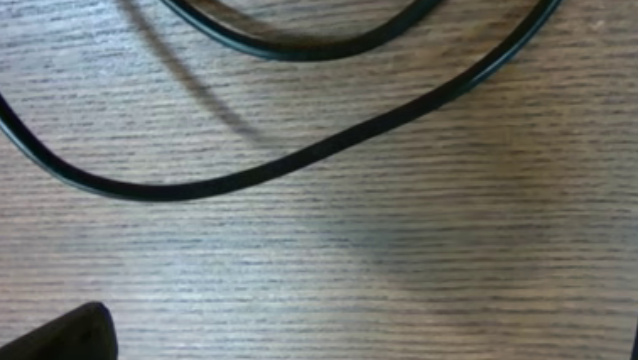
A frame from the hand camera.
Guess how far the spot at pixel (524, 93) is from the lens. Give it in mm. Approximately 105 millimeters.
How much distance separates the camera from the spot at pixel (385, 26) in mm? It's about 106 millimeters away.
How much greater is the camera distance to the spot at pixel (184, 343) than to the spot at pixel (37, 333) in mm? About 76 millimeters.
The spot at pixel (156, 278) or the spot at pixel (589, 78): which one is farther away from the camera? The spot at pixel (156, 278) lies farther out.
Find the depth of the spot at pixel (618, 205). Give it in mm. Roughly 110 millimeters.
